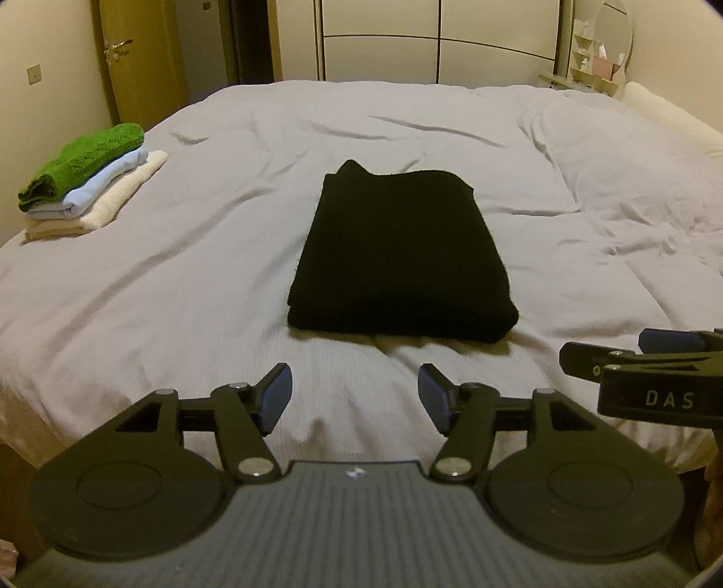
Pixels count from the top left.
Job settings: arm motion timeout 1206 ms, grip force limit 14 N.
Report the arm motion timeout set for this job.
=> The arm motion timeout is 1206 ms.
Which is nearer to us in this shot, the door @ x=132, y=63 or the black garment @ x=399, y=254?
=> black garment
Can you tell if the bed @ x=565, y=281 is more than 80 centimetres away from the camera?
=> No.
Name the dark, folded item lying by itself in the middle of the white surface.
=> It is a folded black garment.
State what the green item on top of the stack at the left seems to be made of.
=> Knitted or textured fabric.
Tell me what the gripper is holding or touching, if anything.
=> Nothing; it is empty.
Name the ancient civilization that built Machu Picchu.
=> Machu Picchu was built by the Inca civilization.
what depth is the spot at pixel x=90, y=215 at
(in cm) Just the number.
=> 45.8
